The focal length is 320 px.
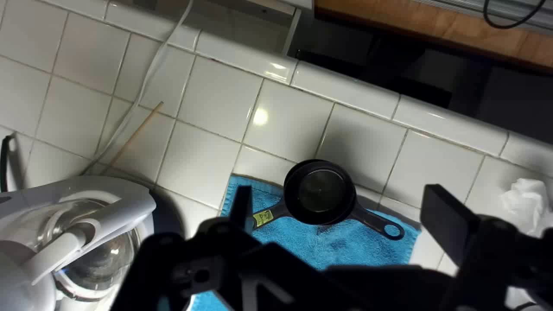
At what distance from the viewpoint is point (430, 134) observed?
1.470ft

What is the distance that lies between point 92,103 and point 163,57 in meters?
0.144

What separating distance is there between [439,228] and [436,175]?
13.47 inches

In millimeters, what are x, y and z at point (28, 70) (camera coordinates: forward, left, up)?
(534, 422, 146)

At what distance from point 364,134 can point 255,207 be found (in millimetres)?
196

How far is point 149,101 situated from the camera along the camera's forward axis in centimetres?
50.5

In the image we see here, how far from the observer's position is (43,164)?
54.1cm

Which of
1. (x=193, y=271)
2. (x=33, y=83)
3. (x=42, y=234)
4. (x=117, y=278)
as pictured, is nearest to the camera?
(x=193, y=271)

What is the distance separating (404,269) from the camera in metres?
0.097

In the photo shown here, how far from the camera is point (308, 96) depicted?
46.8cm

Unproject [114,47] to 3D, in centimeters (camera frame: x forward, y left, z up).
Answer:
(50.8, 26.4, 17.6)

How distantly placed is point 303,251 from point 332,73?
0.885 ft

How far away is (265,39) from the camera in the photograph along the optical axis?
54.1cm

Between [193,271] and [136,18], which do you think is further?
[136,18]

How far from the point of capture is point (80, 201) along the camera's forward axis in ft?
1.485

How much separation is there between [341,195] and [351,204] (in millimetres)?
26

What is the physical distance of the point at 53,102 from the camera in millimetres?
531

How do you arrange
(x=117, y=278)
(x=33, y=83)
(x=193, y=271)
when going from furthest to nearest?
(x=33, y=83), (x=117, y=278), (x=193, y=271)

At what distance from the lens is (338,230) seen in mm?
466

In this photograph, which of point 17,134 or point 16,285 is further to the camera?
point 17,134

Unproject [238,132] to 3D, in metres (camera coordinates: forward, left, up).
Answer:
(0.486, 0.063, 0.038)

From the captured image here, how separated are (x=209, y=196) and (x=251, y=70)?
20.5cm

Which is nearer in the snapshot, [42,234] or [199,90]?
[42,234]
